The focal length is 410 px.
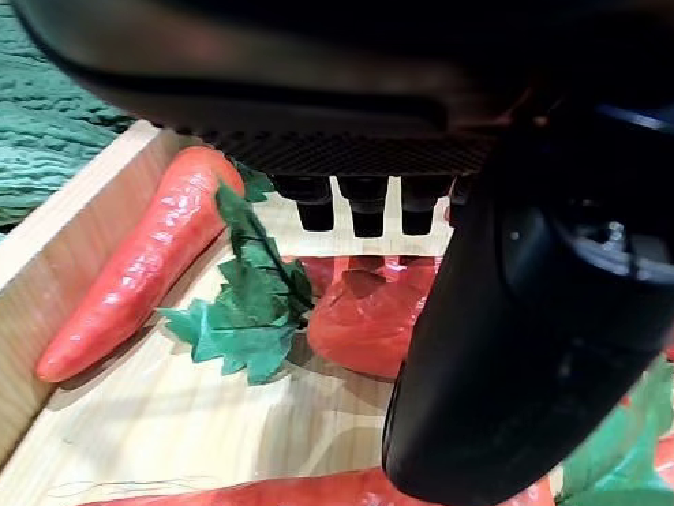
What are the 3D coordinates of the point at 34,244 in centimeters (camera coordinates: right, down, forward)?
(-10.5, -0.2, 16.3)

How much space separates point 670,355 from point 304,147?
0.548ft

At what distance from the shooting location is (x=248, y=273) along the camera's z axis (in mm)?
171

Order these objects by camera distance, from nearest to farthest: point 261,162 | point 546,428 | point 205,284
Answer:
point 546,428, point 261,162, point 205,284

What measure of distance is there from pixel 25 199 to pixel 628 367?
0.874 feet

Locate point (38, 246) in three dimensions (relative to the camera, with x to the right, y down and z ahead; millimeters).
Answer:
(-103, -2, 163)

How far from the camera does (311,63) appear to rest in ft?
0.16

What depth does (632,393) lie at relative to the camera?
0.351 feet

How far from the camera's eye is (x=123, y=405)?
16.0 centimetres

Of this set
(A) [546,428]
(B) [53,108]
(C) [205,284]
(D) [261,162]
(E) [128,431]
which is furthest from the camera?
(B) [53,108]

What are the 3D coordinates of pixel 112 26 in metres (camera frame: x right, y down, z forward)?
(-0.022, -0.023, 0.047)

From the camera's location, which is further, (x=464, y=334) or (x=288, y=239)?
(x=288, y=239)

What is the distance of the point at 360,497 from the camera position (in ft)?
0.31

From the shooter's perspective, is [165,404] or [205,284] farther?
[205,284]

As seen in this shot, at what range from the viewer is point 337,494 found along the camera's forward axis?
0.10m

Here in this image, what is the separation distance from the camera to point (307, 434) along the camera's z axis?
144 mm

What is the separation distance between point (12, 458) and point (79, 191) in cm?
10.2

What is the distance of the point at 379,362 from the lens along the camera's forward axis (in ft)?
0.47

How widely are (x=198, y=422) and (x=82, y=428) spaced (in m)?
0.04

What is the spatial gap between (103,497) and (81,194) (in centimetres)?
11.6

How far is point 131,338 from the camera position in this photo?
183mm

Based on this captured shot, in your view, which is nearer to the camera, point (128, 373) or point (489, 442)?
point (489, 442)

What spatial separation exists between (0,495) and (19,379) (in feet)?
0.12
